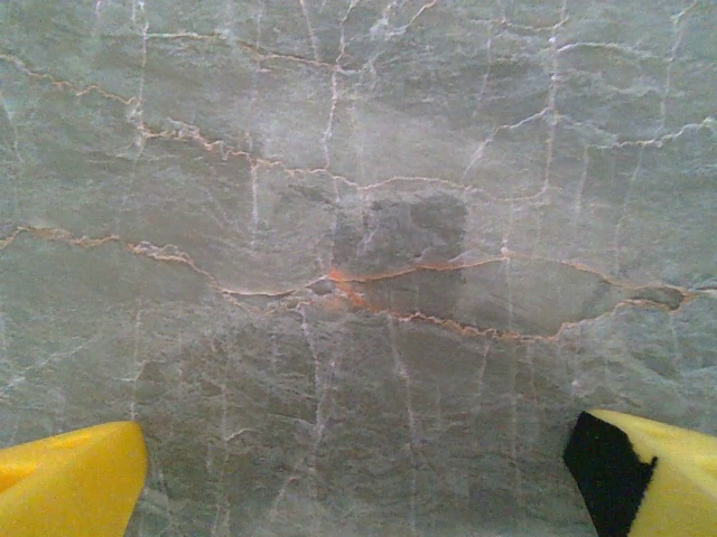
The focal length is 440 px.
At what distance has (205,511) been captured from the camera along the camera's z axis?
101mm

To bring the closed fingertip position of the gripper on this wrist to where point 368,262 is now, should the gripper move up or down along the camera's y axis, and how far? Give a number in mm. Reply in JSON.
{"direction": "up", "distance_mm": 36}

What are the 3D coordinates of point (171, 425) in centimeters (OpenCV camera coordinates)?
(-4.2, 3.6, 10.1)

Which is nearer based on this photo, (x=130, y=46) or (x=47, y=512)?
(x=47, y=512)

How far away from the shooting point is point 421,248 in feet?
0.309

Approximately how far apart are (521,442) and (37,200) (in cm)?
12.2

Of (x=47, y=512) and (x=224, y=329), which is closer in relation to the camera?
(x=47, y=512)

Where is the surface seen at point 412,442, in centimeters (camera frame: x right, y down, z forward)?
(1.3, 3.8, 9.6)

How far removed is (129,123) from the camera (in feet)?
0.325

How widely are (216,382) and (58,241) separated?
0.050m

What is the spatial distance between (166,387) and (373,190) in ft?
0.213

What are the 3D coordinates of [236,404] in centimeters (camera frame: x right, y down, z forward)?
(-2.6, 3.1, 9.9)

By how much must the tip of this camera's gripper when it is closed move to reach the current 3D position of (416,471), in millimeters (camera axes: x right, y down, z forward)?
(13, 10, 3)

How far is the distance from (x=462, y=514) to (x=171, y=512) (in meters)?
0.067

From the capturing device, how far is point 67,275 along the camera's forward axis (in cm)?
10.2

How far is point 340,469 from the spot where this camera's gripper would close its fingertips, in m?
0.012

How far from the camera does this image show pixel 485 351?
9.4 cm

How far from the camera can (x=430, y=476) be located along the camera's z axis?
0.315 ft

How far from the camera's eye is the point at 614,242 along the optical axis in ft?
0.297

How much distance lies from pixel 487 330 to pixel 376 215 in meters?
0.034

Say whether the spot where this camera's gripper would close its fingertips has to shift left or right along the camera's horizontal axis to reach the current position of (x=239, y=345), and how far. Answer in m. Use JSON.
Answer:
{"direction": "left", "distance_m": 0.027}

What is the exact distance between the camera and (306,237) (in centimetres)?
9.6

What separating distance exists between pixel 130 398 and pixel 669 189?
12.6 centimetres

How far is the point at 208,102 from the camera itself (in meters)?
0.097
